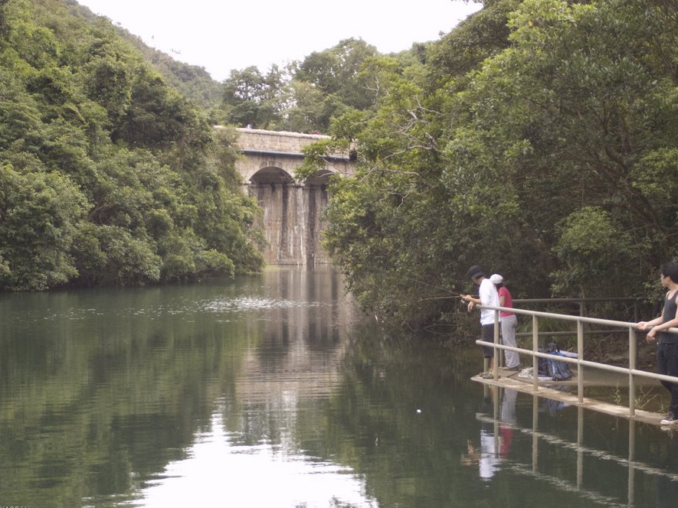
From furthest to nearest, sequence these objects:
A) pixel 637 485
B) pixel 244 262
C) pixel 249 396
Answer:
pixel 244 262
pixel 249 396
pixel 637 485

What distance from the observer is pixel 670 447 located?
1046cm

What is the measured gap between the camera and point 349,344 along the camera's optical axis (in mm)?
21627

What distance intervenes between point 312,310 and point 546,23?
16030 millimetres

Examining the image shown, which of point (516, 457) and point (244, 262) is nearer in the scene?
point (516, 457)

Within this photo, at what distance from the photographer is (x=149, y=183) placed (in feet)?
161

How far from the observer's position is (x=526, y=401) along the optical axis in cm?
1356

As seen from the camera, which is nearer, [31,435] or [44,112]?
[31,435]

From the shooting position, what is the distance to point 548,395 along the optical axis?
44.0ft

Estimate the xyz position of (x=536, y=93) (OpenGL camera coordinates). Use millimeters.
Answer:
(2809, 2281, -15657)

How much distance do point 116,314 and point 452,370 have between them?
46.9 ft

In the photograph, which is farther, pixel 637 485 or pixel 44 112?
pixel 44 112

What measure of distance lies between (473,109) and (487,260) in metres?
3.11

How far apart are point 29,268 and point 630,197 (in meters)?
28.8

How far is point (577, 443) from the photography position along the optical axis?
1092 cm

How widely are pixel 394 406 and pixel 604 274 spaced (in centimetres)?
474

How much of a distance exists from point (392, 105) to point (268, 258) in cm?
5475

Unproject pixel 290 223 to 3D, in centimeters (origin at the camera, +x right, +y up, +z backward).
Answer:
(-336, 210, -7648)

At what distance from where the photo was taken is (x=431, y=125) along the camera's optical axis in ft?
68.4

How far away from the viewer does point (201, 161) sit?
5393 centimetres

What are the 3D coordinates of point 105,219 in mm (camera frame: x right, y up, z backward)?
(-9947, 1451, -46785)

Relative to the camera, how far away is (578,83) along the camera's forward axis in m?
14.8

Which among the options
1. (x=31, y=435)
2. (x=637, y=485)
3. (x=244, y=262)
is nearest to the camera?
(x=637, y=485)
